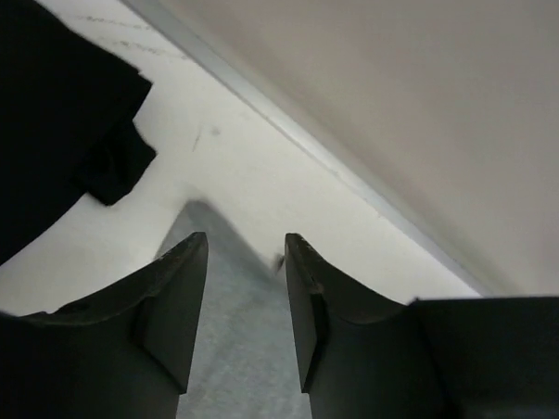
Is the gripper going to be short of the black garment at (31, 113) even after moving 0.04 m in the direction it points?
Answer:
Yep
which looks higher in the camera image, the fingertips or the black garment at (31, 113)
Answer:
The black garment at (31, 113)
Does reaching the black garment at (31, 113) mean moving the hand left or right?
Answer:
Left
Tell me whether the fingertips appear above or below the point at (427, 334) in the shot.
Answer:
Above
